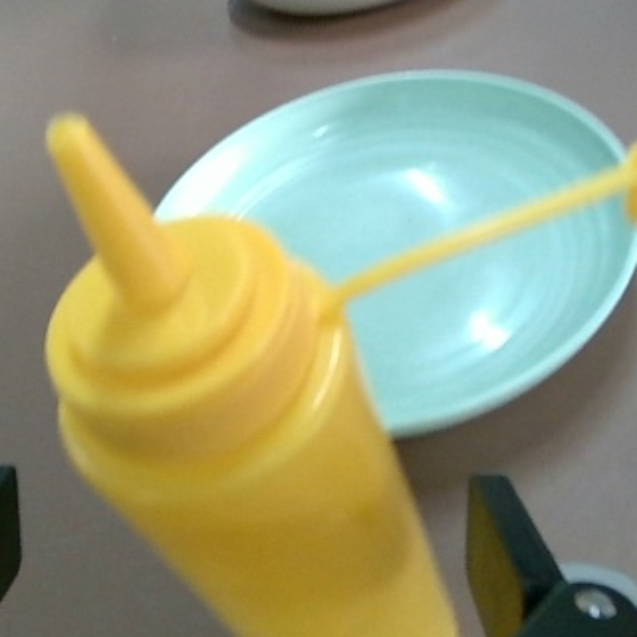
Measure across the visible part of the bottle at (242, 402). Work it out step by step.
True size ≈ 4.1 cm
Endpoints: (75, 464), (356, 361)
Apparent size = sqrt((356 - 75)^2 + (464 - 361)^2) = 299 px
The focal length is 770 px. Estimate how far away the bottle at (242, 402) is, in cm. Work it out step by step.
Depth = focal length * true size / apparent size = 770 * 4.1 / 299 = 10.6 cm
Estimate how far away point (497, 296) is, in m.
0.280
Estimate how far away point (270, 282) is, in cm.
10.5
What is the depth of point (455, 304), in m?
0.282
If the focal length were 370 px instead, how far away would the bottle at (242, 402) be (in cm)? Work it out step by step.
Depth = focal length * true size / apparent size = 370 * 4.1 / 299 = 5.1 cm
